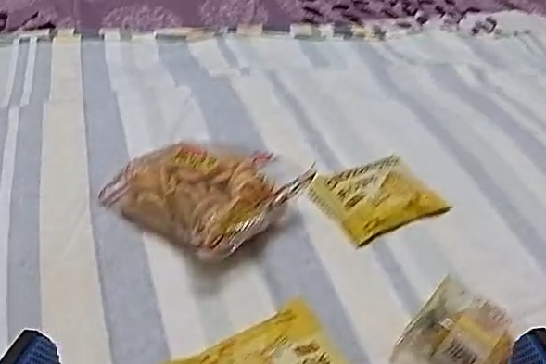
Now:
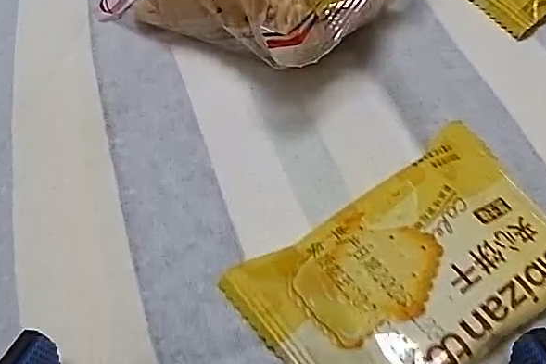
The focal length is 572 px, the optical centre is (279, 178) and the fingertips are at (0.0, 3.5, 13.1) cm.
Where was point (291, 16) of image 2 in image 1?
[211, 232]
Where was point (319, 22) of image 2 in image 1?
[226, 237]
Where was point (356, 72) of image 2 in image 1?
[249, 262]
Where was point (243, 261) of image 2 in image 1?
[170, 360]
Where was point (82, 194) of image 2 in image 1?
[84, 314]
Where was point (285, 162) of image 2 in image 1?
[200, 311]
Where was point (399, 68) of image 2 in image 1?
[274, 262]
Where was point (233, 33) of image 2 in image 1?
[179, 232]
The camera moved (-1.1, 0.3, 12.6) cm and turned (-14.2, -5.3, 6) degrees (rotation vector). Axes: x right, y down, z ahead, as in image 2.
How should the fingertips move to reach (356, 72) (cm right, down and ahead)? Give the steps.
In image 1: (249, 262)
Lens distortion: small
Without the rotation = (249, 262) rotated by (14.2, 5.3, -6) degrees = (304, 119)
Parallax in x = 304 - 356 = -52 px
Pixels from centre = 304 - 279 = 25 px
Depth = (focal length * move right - pixels from centre * move ahead) / parallax = (572 * (-1.1) - 25 * 12.6) / (-52) = (-629.2 - 315) / (-52) = -944.2 / (-52) = 18.2 cm
Right of the camera = (x - centre x) * depth / focal length = (356 - 279) * 18.2 / 572 = 2.4 cm
Down from the camera = (y - centre y) * depth / focal length = (72 - 178) * 18.2 / 572 = -3.4 cm
Offset = (right, down, depth) - fingertips = (2.4, -3.4, 18.2) - (0.0, 3.5, 13.1) = (2.4, -6.9, 5.1) cm
Between the fingers? no
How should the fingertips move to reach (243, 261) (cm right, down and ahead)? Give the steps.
In image 1: (170, 360)
Lens distortion: too large to triangulate
Depth by eye ~ 13.9 cm
Right of the camera = (x - centre x) * depth / focal length = (243 - 279) * 13.9 / 572 = -0.9 cm
Down from the camera = (y - centre y) * depth / focal length = (261 - 178) * 13.9 / 572 = 2.0 cm
Offset = (right, down, depth) - fingertips = (-0.9, 2.0, 13.9) - (0.0, 3.5, 13.1) = (-0.9, -1.5, 0.8) cm
Between the fingers? maybe
